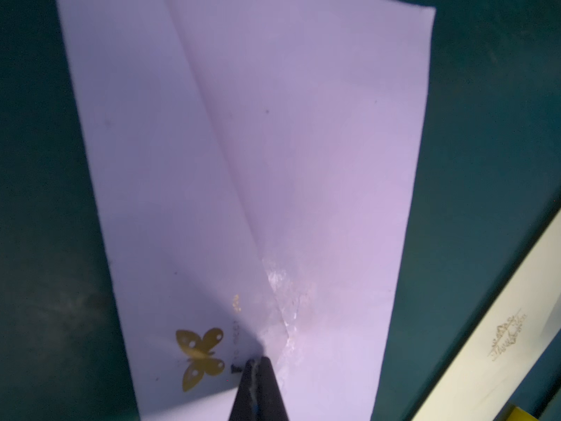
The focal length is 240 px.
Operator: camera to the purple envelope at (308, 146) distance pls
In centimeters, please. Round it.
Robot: It's roughly 8 cm from the lens.
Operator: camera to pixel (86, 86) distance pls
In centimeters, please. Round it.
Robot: It's roughly 5 cm from the lens.
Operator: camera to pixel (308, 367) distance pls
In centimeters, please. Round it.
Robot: It's roughly 10 cm from the lens.
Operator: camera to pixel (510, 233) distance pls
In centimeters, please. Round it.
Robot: It's roughly 14 cm from the lens.
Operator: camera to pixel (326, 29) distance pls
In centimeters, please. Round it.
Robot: It's roughly 8 cm from the lens.
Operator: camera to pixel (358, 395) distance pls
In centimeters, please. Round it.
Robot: It's roughly 12 cm from the lens.
